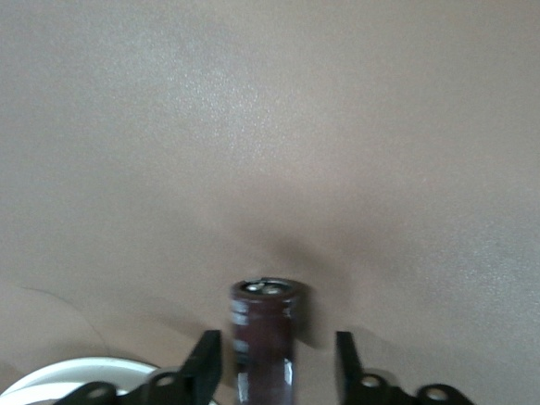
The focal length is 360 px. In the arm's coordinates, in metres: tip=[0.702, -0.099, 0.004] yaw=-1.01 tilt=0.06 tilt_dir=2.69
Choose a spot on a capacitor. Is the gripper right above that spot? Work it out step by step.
Capacitor: pixel (264, 389)
Going straight down, the gripper lands at: (276, 362)
Gap right in the picture ~ -0.003 m
Gap up in the picture ~ -0.003 m
Picture right, in the arm's axes = (cos(yaw), sin(yaw)) = (cos(-1.01), sin(-1.01)) = (0.532, -0.847)
Picture up, in the arm's axes = (-sin(yaw), cos(yaw)) = (0.847, 0.532)
Move = gap right * picture right + gap up * picture up = -0.003 * (0.532, -0.847) + (-0.003) * (0.847, 0.532) = (-0.004, 0.001) m
New position = tip + move = (0.702, -0.099) + (-0.004, 0.001) = (0.698, -0.098) m
Length of the move = sqrt((-0.004)**2 + 0.001**2) = 0.004 m
Lined up (within 0.02 m)? 0.004 < 0.02, so yes
